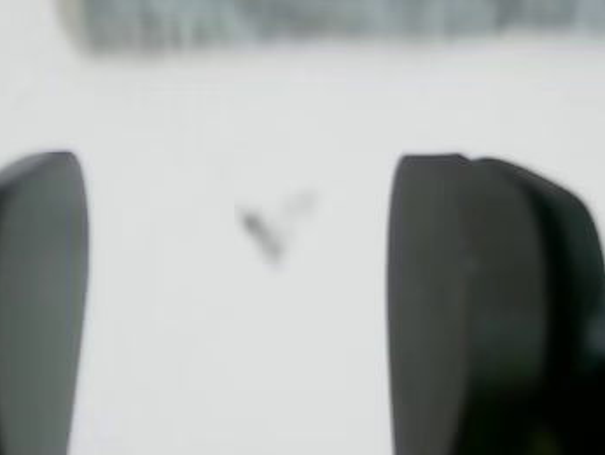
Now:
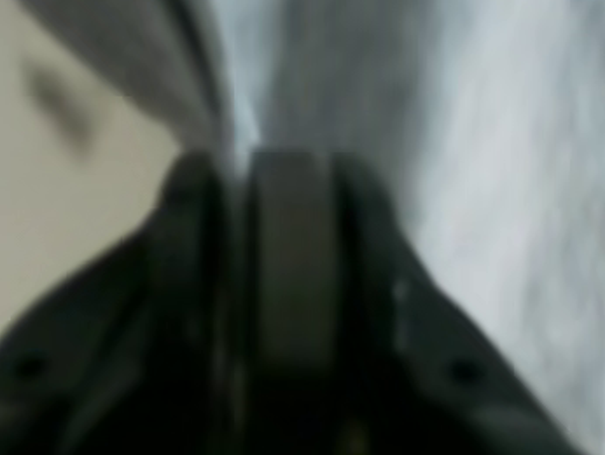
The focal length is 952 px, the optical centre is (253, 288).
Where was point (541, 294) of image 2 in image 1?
out of view
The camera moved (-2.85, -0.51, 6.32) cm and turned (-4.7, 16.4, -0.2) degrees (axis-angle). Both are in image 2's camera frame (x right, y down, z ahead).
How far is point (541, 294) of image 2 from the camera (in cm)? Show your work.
Same point in image 1: out of view, so can't triangulate
Depth by eye ≈ 14.3 cm
